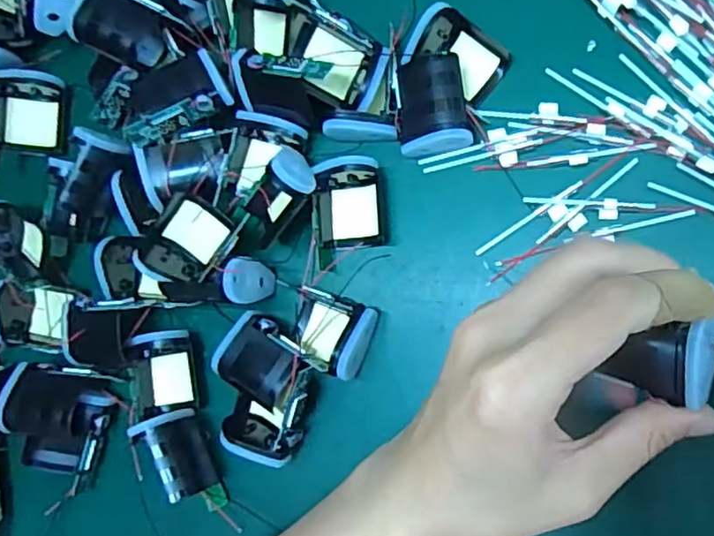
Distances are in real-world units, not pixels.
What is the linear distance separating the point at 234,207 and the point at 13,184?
0.145 m

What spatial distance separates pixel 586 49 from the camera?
285mm

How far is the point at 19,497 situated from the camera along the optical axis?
38.2 cm

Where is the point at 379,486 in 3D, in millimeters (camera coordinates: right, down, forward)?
(9, 76, 216)

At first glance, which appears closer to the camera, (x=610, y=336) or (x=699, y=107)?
(x=610, y=336)

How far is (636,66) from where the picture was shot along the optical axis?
273 mm

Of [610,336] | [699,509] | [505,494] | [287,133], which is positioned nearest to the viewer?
[610,336]

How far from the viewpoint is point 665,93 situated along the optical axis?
0.872 feet

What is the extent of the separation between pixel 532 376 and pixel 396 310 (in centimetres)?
15.3

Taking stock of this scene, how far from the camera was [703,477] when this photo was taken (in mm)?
252

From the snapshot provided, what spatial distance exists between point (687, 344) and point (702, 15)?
0.577 feet

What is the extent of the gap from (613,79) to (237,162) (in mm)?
190

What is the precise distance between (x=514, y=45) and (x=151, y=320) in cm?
23.4

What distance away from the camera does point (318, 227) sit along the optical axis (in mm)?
316

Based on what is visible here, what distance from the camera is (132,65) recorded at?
1.144ft

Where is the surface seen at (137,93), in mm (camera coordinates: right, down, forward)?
(-110, -90, 357)

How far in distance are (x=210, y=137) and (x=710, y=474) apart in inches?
11.56

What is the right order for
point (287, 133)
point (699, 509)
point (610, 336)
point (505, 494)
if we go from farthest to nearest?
point (287, 133)
point (699, 509)
point (505, 494)
point (610, 336)

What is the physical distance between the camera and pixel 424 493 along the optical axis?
19.6 centimetres

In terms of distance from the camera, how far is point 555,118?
0.920 feet

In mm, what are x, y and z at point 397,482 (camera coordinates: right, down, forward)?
(15, 73, 207)

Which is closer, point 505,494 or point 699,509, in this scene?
point 505,494

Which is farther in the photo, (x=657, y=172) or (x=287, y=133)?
(x=287, y=133)
